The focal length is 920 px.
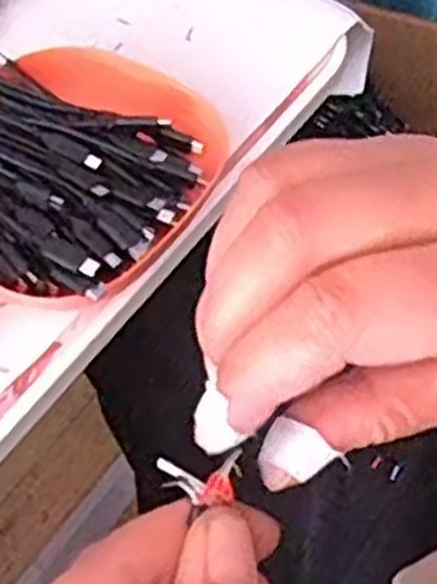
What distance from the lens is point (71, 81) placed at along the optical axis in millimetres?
467

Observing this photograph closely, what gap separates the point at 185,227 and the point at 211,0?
0.572 feet

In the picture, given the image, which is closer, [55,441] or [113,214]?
[113,214]

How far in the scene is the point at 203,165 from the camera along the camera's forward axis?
452mm

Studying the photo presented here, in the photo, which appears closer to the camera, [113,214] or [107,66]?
[113,214]

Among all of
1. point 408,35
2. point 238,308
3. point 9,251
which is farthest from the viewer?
point 408,35

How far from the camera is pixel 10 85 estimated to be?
0.453m

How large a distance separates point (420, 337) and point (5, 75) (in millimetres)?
335

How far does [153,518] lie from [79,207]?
0.710 feet

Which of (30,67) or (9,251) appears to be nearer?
(9,251)

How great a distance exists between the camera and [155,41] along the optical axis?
0.516 metres

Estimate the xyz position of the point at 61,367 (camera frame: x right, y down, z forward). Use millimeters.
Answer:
(-68, 32, 412)

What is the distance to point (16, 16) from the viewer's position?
52.6cm

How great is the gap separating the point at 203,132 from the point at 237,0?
0.118 metres

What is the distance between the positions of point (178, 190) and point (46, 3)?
17.5 centimetres

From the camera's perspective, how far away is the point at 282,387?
197 mm

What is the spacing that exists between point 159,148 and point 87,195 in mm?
51

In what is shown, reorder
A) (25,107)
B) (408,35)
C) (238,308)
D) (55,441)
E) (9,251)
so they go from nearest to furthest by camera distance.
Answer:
(238,308), (9,251), (25,107), (408,35), (55,441)

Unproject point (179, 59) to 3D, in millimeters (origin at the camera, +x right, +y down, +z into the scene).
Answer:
(-22, -130, 504)

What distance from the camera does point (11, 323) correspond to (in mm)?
421

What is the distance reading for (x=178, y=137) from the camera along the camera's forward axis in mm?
449

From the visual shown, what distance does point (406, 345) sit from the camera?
0.628ft

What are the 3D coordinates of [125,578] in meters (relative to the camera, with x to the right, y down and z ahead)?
(-0.019, 0.059, 0.202)
